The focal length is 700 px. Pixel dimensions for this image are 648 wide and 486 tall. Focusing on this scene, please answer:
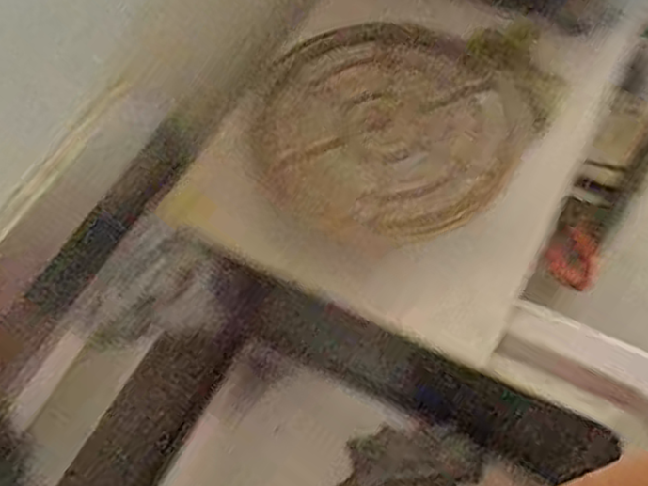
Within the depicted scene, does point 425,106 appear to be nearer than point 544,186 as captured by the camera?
Yes

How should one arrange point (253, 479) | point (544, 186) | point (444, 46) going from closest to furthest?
point (444, 46)
point (253, 479)
point (544, 186)

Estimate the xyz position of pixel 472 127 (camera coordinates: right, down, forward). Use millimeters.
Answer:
(134, -105, 628)

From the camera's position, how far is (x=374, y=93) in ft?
2.153

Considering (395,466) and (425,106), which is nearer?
(425,106)

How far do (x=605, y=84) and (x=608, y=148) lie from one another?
0.467 ft

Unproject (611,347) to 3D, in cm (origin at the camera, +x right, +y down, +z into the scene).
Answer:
(25.6, 9.3, 61.5)

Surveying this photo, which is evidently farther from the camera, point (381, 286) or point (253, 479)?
point (253, 479)

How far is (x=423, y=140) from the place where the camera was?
24.50 inches

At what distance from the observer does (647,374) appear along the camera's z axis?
0.602 metres

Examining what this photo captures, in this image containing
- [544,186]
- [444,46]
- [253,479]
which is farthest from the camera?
[544,186]

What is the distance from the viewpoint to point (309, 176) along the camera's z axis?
62.3 cm

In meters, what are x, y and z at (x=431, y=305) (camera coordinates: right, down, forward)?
(0.096, 0.055, 0.621)

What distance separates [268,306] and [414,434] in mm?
218

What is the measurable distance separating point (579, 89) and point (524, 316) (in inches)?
32.30

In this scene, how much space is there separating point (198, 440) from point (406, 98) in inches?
16.57

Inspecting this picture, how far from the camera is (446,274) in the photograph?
637mm

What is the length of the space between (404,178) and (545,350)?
0.197 metres

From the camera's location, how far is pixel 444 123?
62.8 centimetres

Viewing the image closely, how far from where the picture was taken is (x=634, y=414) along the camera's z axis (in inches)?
23.29

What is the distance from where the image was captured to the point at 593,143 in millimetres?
1376

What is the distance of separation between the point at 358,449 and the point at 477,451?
0.435 ft

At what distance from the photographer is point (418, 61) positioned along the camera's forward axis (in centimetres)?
66.0
